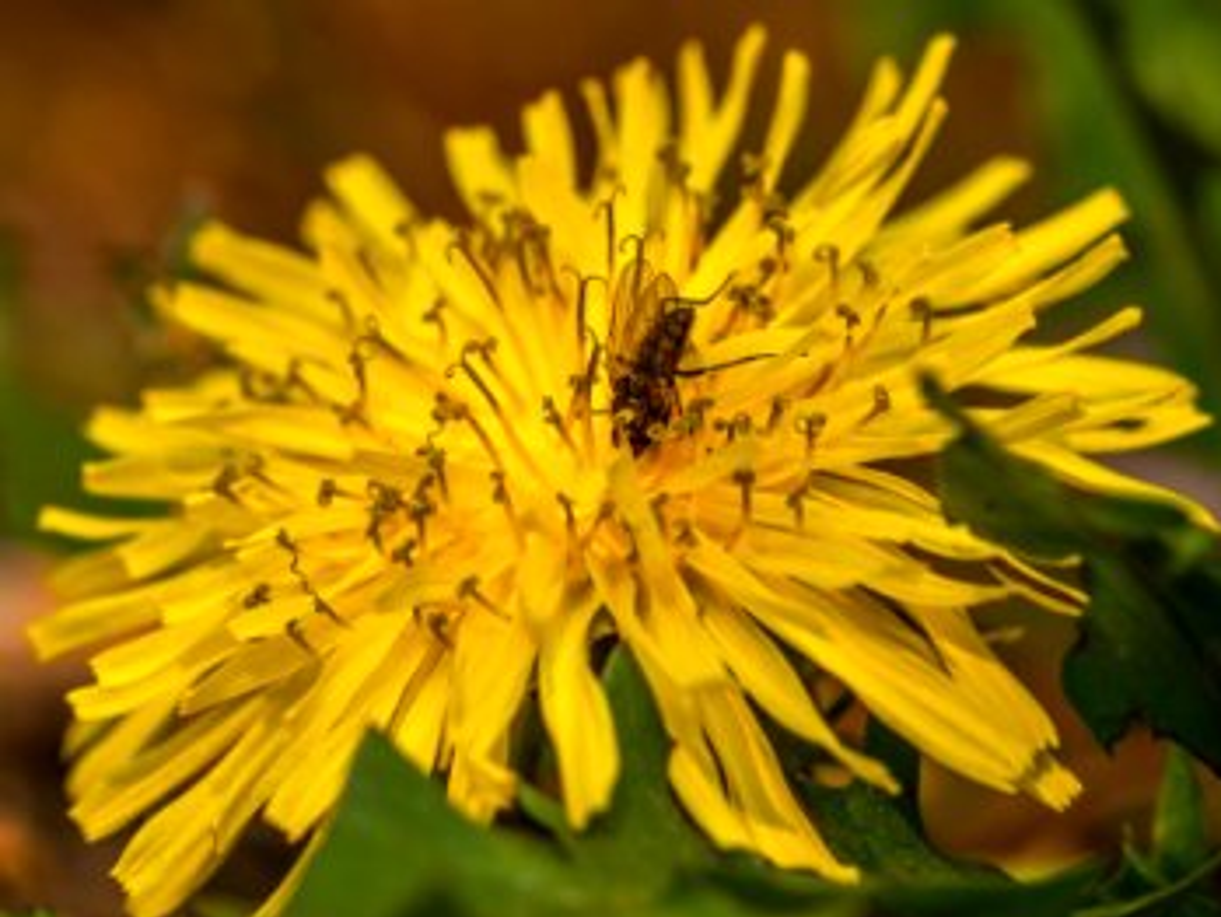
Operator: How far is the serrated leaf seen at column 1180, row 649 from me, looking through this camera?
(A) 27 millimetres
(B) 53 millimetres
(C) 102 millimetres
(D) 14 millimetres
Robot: (C) 102 millimetres
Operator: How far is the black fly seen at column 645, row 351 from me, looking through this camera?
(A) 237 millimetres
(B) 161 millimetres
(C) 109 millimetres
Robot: (C) 109 millimetres
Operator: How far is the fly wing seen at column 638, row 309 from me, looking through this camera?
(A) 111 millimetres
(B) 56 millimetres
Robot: (A) 111 millimetres
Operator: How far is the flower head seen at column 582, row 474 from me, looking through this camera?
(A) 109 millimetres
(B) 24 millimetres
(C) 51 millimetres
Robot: (A) 109 millimetres
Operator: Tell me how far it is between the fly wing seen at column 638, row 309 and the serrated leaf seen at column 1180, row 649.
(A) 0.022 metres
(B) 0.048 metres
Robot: (A) 0.022 metres
